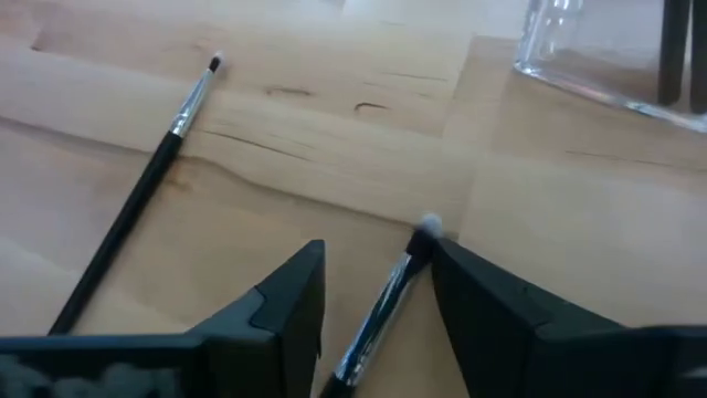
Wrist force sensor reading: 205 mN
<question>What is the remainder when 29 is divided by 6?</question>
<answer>The remainder is 5.</answer>
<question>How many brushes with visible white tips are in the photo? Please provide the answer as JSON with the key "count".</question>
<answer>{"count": 2}</answer>
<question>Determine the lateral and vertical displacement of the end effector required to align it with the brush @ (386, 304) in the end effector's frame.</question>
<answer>Adjust 0 millimetres to the right and 14 millimetres down.</answer>
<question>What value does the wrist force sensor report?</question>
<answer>It reports 205 mN.</answer>
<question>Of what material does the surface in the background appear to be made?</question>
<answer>The surface appears to be made of wood.</answer>
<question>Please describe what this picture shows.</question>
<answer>The picture shows the black jaws of a gripper around a slender brush above a light wooden surface, with another brush to the left and part of a clear container at the upper right.</answer>
